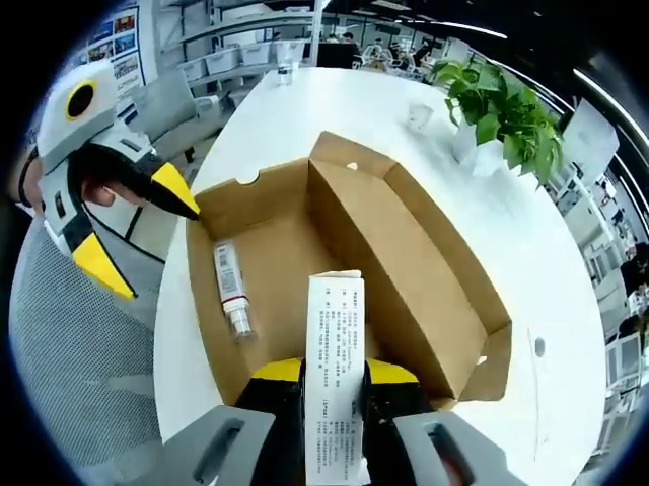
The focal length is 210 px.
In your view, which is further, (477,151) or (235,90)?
(235,90)

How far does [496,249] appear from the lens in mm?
317

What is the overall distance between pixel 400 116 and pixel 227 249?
0.645m

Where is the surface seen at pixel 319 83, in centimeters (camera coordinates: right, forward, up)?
(-6.2, 69.2, 76.6)

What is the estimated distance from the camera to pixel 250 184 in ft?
0.730

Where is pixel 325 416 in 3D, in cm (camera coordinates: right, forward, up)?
(-0.4, 7.9, -7.2)

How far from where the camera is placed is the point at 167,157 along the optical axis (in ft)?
3.188

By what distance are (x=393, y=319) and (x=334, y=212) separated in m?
0.124

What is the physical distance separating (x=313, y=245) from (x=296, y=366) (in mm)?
198

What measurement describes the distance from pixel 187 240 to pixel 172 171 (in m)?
0.077

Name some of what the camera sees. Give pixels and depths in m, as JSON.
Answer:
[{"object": "shoe box", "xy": [426, 294], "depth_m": 0.183}, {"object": "white packet", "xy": [334, 354], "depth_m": 0.091}, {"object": "tube", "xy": [232, 292], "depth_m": 0.206}]

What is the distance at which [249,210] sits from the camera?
0.826ft

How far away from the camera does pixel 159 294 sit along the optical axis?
221 millimetres

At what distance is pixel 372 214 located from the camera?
0.223 m

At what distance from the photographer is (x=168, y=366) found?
17.9 cm

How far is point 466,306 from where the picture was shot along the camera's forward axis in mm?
229

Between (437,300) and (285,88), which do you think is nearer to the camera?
(437,300)

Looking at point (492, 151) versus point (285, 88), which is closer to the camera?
point (492, 151)
